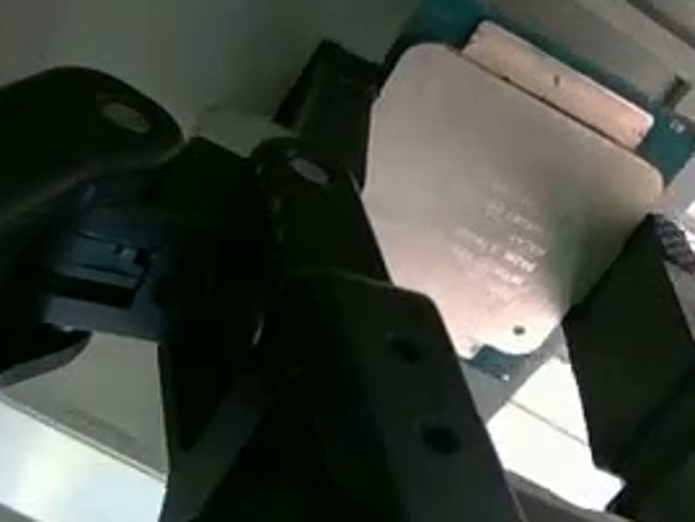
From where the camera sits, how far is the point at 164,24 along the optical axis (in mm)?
175

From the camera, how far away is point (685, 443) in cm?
12.0

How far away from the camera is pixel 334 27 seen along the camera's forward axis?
0.173m

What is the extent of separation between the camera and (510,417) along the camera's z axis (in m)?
0.224

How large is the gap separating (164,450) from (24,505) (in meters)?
0.039

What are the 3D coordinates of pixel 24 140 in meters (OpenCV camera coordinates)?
(-0.030, -0.011, 0.099)

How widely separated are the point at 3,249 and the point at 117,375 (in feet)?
0.419

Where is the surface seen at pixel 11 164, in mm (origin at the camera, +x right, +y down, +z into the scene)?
(-31, -9, 96)

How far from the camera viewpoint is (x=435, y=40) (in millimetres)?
137

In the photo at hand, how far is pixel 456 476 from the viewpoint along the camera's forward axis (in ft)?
0.255

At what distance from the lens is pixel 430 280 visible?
6.04 inches

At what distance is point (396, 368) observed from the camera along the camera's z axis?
8.6cm

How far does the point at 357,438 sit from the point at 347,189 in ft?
0.141

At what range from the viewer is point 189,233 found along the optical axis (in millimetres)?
109

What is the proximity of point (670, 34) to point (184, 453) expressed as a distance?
0.101 metres

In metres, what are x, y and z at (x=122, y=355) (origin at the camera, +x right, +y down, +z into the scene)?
(-0.046, 0.019, 0.215)

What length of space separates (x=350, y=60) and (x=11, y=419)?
0.131 metres

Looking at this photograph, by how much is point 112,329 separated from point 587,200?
71 millimetres
